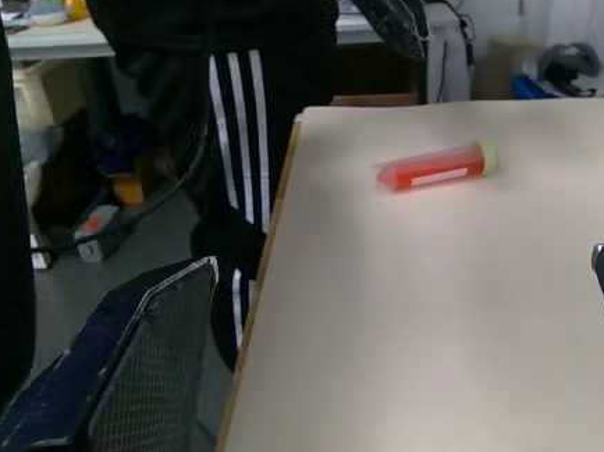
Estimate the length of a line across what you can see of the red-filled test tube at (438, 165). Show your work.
Physical size ≈ 11.6 cm
Endpoints: (377, 177), (496, 155)
Apparent size = √((496 − 377)² + (177 − 155)²) = 121 px
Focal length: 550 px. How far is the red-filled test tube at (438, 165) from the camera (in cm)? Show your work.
Distance from the camera = focal length × physical size / apparent size = 550 × 11.6 / 121 = 52.7 cm
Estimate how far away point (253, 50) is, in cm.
78.4
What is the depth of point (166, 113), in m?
0.830
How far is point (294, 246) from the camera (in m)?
0.441
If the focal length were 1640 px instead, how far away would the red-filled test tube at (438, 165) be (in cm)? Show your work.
Distance from the camera = focal length × physical size / apparent size = 1640 × 11.6 / 121 = 157.2 cm
